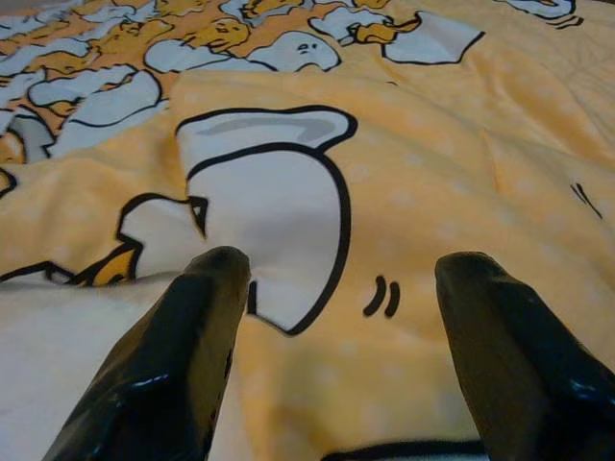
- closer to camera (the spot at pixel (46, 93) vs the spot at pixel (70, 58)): The spot at pixel (46, 93).
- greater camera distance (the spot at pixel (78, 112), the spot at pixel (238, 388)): The spot at pixel (78, 112).
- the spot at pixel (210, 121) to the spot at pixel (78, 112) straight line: 25.7 cm.
